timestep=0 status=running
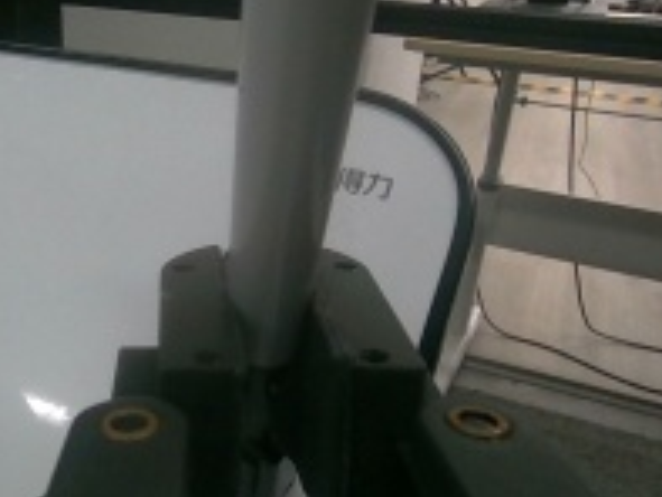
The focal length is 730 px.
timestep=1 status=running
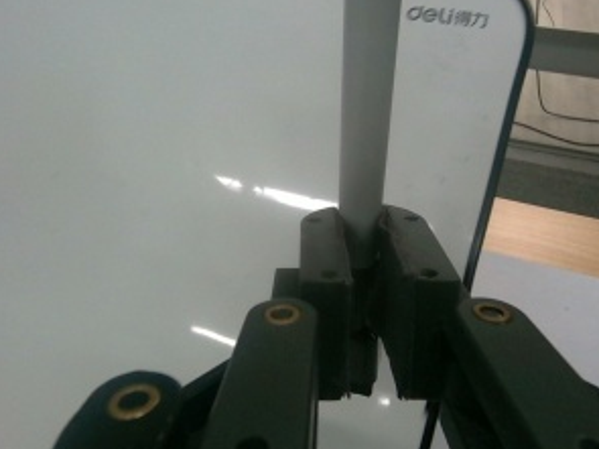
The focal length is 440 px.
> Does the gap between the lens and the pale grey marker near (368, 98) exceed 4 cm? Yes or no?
Yes
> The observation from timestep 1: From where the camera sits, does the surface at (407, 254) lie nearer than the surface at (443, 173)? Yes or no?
Yes
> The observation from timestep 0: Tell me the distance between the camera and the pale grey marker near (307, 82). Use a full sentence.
The pale grey marker near (307, 82) is at a depth of 6.9 cm.
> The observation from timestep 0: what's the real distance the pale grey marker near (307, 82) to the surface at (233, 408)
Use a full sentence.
distance from the pale grey marker near (307, 82) to the surface at (233, 408) is roughly 3.5 cm
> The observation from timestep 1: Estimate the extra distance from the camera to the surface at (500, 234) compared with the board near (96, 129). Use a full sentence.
Taking the board near (96, 129) as the reference, the surface at (500, 234) is farther away by 18.8 cm.
